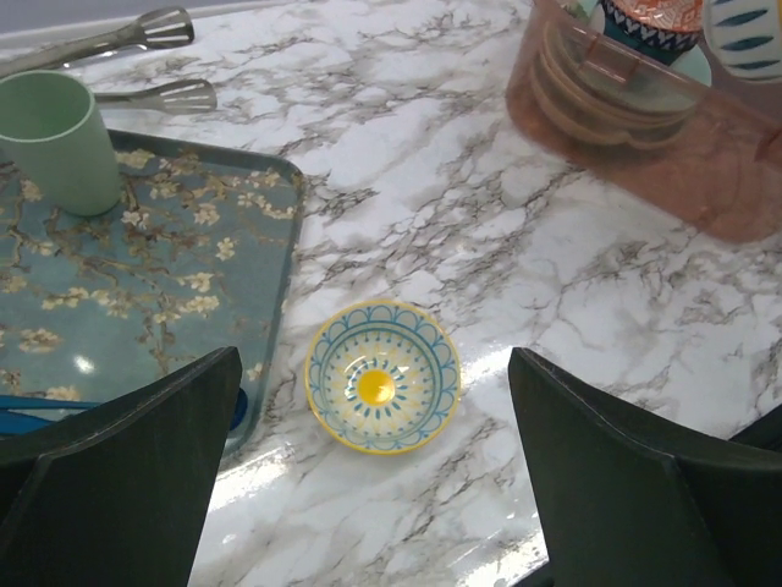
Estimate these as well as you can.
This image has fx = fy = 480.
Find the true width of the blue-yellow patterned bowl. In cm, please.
about 12.0 cm
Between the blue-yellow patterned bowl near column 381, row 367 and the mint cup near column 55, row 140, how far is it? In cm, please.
about 30.5 cm
